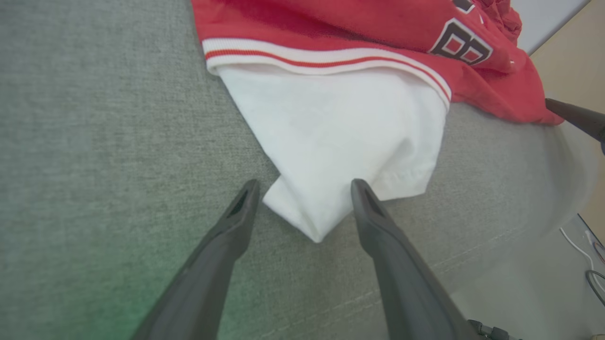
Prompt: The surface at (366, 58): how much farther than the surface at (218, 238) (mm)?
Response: 69

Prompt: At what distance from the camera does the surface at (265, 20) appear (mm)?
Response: 121

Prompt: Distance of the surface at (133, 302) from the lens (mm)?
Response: 82

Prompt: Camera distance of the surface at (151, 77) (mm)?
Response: 100

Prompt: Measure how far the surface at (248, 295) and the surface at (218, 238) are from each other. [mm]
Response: 45

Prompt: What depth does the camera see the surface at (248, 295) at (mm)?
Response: 104

